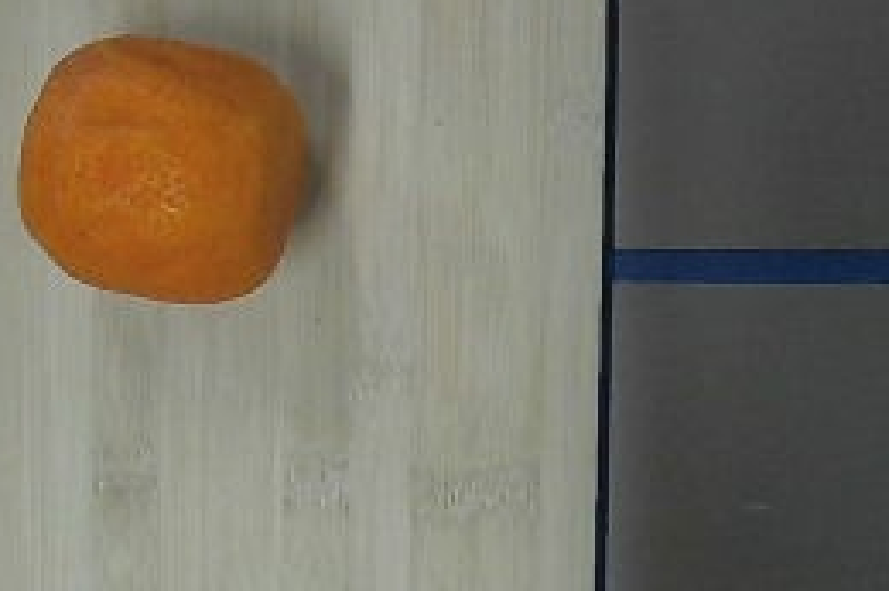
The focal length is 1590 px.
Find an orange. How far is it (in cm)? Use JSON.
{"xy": [158, 148], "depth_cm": 40.5}
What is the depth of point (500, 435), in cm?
47.9
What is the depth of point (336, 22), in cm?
46.6
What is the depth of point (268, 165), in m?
0.421
